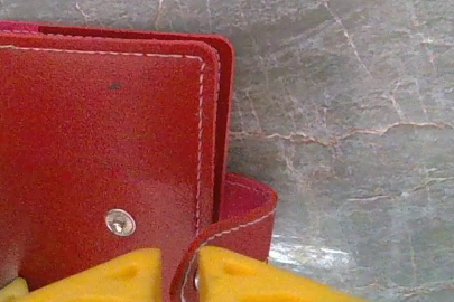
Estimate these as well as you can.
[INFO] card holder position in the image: (94,139)
